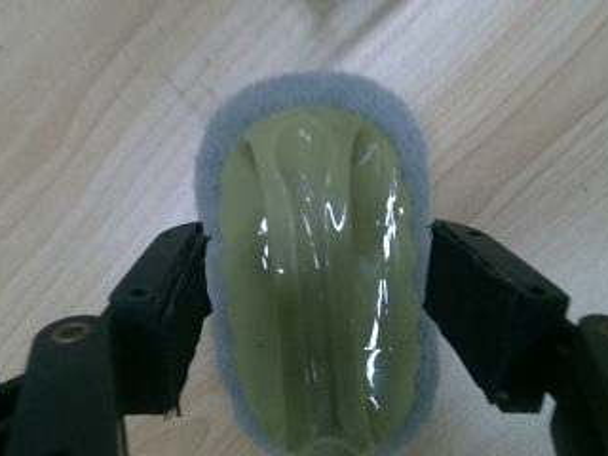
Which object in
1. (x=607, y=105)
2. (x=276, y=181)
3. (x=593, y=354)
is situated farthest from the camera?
(x=607, y=105)

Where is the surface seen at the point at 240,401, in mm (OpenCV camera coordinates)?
(-26, 71, 168)

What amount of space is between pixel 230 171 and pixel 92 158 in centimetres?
8.5

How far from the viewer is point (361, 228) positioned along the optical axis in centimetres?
11.4

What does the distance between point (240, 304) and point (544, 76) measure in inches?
5.27

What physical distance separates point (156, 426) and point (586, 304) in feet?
0.58

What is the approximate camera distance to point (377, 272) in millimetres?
117

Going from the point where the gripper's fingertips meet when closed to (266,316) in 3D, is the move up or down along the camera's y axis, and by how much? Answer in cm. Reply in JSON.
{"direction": "down", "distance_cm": 1.8}

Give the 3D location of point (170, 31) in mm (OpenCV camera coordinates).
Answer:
(-52, -77, 157)

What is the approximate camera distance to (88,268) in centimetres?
16.7

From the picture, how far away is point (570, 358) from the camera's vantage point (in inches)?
2.71

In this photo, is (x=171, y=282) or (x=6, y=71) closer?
(x=171, y=282)

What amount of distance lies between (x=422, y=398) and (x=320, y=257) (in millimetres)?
87

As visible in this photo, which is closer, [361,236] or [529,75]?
[361,236]

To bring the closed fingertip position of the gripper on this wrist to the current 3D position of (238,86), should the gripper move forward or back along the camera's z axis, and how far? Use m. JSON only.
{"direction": "forward", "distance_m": 0.044}

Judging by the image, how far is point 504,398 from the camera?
0.08m

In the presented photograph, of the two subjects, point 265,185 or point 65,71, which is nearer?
point 265,185

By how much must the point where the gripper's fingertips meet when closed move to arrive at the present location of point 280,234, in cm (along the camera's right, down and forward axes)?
(-0.8, -0.6, 0.0)

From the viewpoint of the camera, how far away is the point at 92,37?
0.519 ft

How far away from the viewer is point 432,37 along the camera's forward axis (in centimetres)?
15.3

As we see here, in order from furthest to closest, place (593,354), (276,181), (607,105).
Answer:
(607,105), (276,181), (593,354)

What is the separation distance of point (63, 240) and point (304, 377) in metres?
0.12

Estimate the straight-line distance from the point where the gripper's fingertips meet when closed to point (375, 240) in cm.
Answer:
1.8

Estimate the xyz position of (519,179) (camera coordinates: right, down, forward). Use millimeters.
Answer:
(79, -18, 156)

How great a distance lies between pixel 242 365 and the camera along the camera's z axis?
109 mm

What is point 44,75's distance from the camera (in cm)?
16.0

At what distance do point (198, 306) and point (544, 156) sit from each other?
134mm
